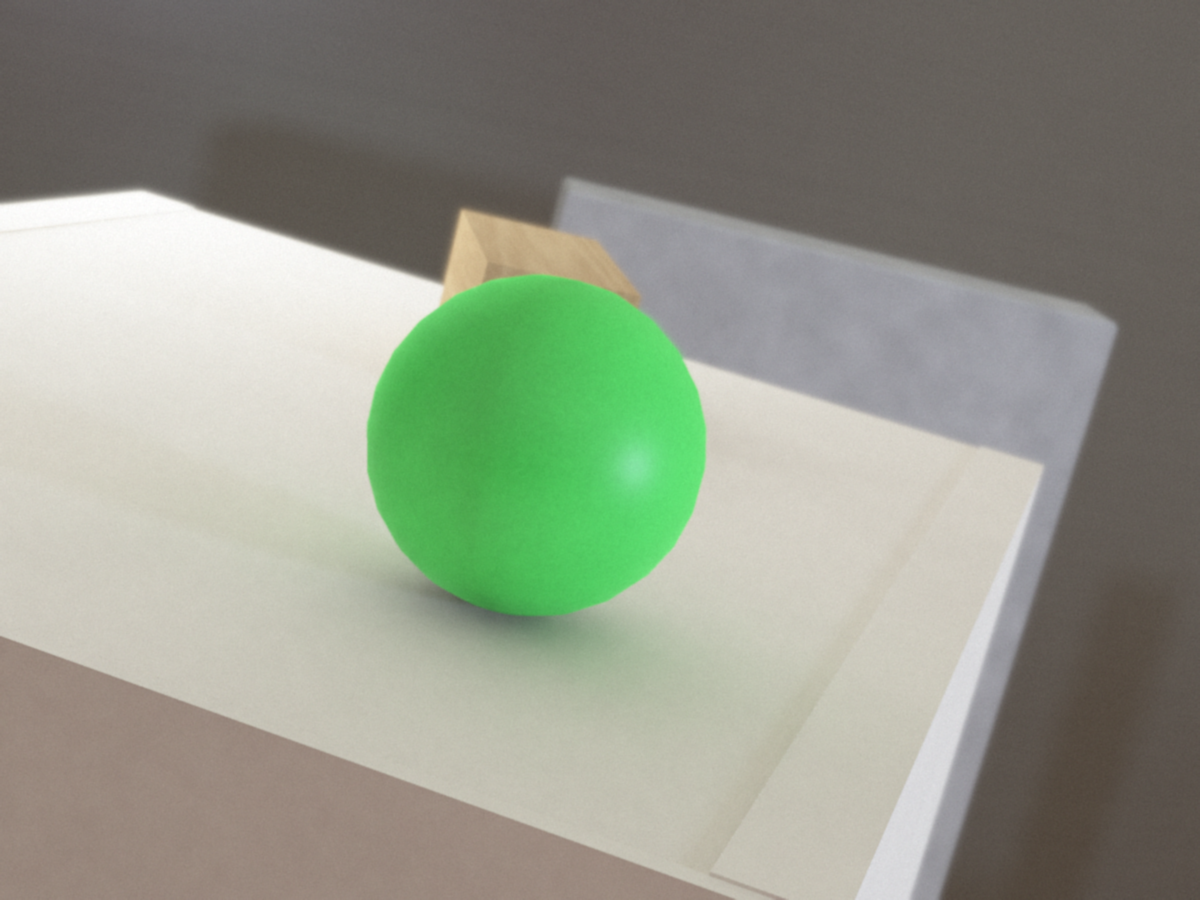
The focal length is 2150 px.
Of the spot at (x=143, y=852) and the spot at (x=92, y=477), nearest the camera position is the spot at (x=143, y=852).
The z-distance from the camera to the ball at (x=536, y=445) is 28.2cm.
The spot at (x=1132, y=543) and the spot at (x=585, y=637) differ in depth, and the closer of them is the spot at (x=585, y=637).
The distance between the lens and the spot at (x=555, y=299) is 29.2cm.
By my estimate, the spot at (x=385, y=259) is 321.0cm from the camera.
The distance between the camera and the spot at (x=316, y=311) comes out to 47.9cm.
